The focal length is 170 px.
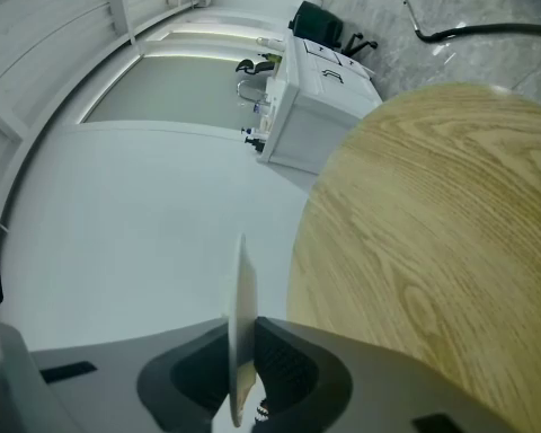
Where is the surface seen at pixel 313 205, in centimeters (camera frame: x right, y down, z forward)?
(10.9, -2.8, 42.6)

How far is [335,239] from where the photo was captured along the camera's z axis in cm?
30.9

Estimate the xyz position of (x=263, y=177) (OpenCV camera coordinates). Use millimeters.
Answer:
(-41, -229, 992)

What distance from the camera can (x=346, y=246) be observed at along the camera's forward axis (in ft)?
0.895

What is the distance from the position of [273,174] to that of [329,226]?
0.740m

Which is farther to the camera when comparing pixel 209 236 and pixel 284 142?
pixel 284 142

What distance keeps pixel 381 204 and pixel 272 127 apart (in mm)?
739

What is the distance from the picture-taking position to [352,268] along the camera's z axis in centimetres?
24.5

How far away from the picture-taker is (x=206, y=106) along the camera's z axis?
1.291m

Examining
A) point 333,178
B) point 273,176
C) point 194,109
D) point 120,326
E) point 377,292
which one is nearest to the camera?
point 377,292

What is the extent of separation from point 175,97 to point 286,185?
1.341m

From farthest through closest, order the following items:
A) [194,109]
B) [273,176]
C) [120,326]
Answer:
[194,109] → [273,176] → [120,326]

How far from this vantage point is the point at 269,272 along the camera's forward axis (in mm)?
819

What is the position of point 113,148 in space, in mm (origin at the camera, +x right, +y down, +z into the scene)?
(-1008, -481, 820)

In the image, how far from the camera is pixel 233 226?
33.51 inches

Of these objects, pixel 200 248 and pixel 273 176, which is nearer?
pixel 200 248

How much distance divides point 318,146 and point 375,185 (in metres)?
0.744

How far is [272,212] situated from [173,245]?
1.784 feet

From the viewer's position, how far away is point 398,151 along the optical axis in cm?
19.4

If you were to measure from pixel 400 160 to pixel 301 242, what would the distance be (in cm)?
31.9

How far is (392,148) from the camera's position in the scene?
20.3 centimetres

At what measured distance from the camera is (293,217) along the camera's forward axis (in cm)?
95.5
